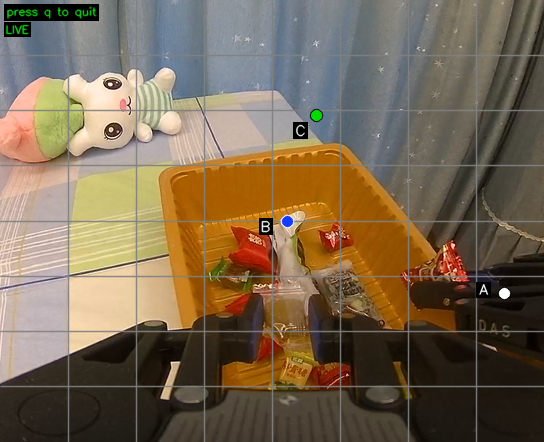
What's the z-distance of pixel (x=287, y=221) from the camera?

333 mm.

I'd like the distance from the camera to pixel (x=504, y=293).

136 mm.

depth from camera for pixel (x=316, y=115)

889 mm.

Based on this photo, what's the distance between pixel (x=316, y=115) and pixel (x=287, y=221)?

641 mm.

